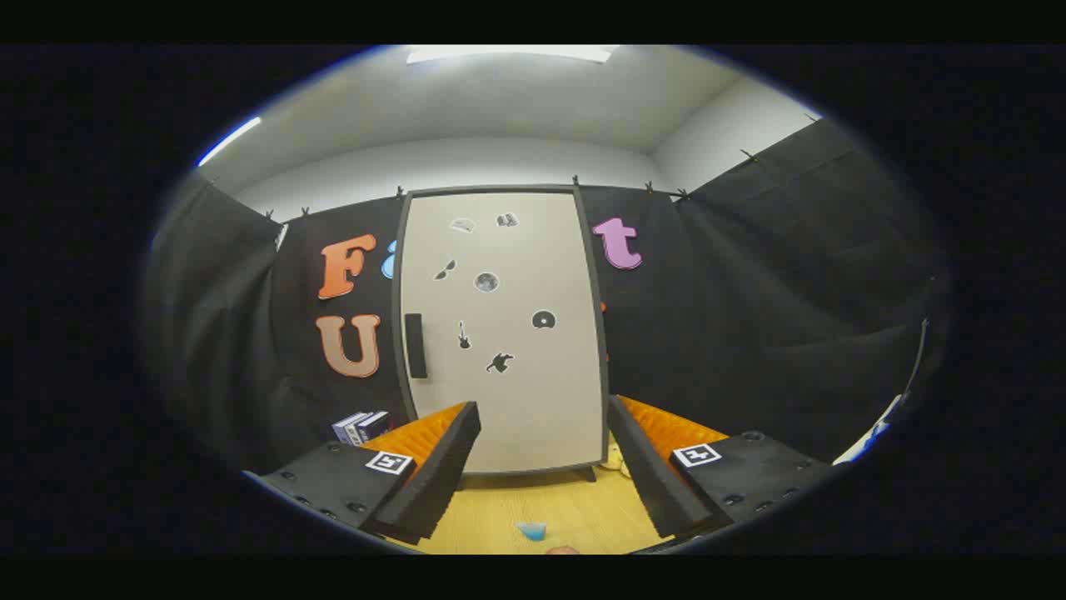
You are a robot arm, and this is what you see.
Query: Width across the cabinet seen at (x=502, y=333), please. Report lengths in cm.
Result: 38.8 centimetres
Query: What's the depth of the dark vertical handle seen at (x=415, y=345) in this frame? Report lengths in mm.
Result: 468 millimetres
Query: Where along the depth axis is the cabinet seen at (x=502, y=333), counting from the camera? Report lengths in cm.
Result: 51.1 centimetres
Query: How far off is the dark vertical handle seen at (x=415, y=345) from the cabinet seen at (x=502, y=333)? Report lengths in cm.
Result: 16.9 centimetres
